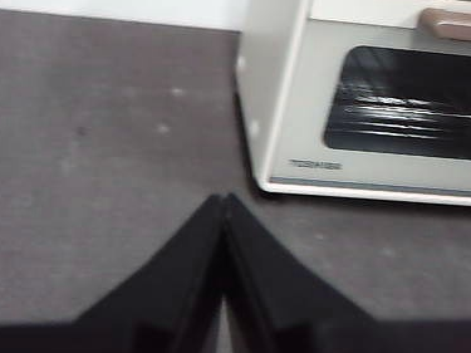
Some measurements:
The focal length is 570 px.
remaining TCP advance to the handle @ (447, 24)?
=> about 245 mm
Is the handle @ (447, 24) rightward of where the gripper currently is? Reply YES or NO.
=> YES
